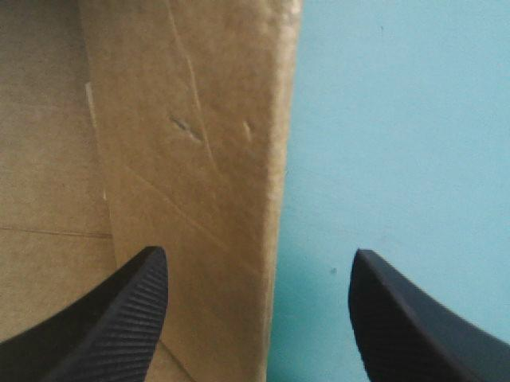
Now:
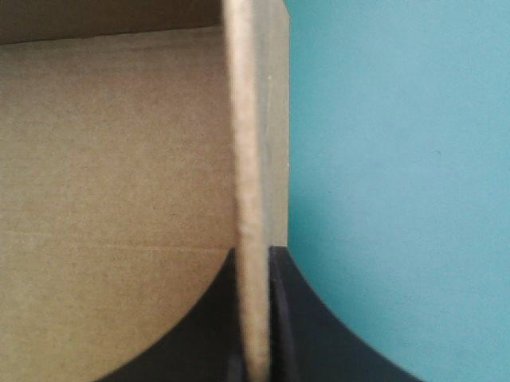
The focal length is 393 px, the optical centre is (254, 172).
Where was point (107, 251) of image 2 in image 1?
out of view
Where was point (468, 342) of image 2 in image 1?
[383, 226]
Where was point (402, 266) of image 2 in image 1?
[320, 146]
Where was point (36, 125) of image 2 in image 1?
out of view
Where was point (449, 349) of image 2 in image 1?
[362, 234]
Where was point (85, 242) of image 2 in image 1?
out of view
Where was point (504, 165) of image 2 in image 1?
[437, 43]
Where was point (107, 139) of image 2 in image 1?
out of view
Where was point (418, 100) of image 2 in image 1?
out of view
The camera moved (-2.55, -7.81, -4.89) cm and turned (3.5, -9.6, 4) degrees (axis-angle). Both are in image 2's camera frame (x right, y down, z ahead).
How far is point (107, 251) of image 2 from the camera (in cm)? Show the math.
Match in image 1: out of view, so can't triangulate
Depth: about 16.5 cm
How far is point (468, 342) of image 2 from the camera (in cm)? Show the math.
Match in image 1: (383, 226)
Lens distortion: small
With the camera's turn undone = (383, 226) rotated by (-3.5, 9.6, -4) degrees = (467, 243)
Disparity in y = 243 - 342 = -99 px
Pixels from centre = 243 - 172 = 71 px
Depth = (focal length * move down - pixels from centre * move ahead) / disparity = (393 * (-7.81) - 71 * (-4.89)) / (-99) = (-3069.33 - (-347.19)) / (-99) = -2722.14 / (-99) = 27.5 cm
